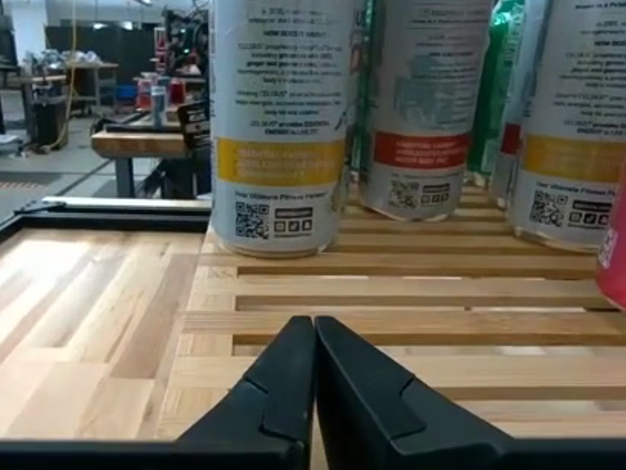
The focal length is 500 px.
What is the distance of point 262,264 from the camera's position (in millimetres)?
201

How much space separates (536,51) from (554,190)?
6.5 cm

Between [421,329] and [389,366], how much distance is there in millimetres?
86

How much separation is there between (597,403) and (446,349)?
0.042m

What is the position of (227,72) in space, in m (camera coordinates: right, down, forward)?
(-0.033, -0.062, 0.189)

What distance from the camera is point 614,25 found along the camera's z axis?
0.682ft

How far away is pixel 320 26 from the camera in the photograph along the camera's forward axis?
0.182 m

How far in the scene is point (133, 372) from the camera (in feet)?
1.316

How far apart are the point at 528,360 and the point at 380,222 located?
129 millimetres

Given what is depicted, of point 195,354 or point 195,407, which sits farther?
point 195,354

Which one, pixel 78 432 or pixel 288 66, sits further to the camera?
pixel 78 432

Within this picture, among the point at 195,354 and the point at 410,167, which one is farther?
the point at 410,167

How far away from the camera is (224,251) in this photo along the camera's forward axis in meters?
0.211

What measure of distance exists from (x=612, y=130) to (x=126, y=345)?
39.7 centimetres

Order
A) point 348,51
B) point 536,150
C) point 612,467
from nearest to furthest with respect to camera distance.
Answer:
point 612,467 → point 348,51 → point 536,150

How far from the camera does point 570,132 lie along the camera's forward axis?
8.82 inches

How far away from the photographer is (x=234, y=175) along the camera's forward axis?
0.198m

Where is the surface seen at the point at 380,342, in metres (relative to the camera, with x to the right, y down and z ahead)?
(0.021, 0.034, 0.158)

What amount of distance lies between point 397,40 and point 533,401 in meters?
0.172

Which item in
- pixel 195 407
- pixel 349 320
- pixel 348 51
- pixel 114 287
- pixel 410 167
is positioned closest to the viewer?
pixel 195 407

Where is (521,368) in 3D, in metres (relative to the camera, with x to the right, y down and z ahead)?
(0.058, 0.038, 0.143)

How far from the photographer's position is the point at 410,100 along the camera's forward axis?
24.9 cm

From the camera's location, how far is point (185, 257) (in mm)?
650
